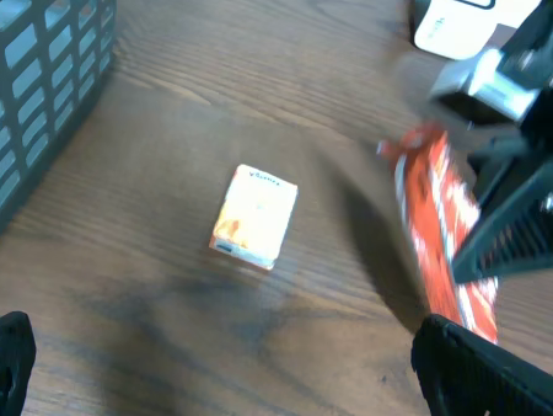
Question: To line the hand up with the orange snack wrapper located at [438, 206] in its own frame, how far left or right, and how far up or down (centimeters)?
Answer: right by 11.9, down by 2.9

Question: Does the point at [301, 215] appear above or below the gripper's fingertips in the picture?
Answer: above

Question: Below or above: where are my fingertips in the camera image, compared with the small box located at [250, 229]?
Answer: below

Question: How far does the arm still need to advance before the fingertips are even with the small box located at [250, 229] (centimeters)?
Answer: 19.1

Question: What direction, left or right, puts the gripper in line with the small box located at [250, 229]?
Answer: right

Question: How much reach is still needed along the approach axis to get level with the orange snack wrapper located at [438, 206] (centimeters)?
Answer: 12.2

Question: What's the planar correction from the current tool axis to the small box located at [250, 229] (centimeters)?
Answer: right by 2.1, down by 8.5

